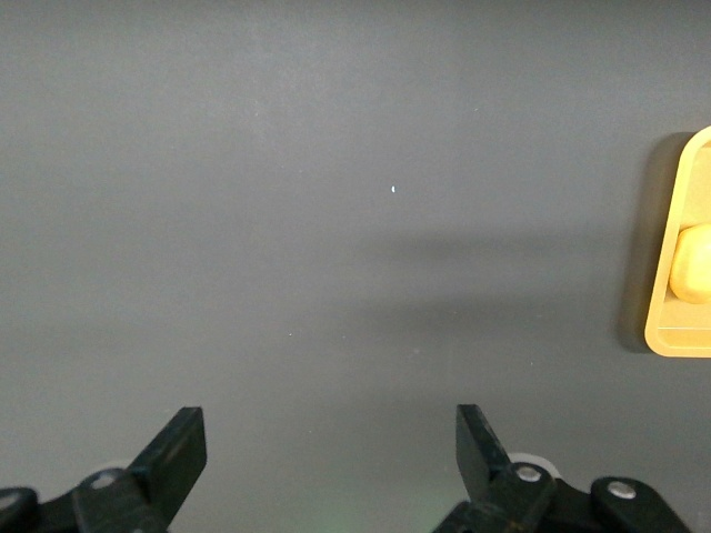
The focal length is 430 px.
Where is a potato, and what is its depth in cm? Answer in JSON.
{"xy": [691, 264], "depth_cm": 46.2}
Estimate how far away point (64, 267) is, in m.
0.518
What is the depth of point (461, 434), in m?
0.144
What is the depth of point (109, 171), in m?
0.487
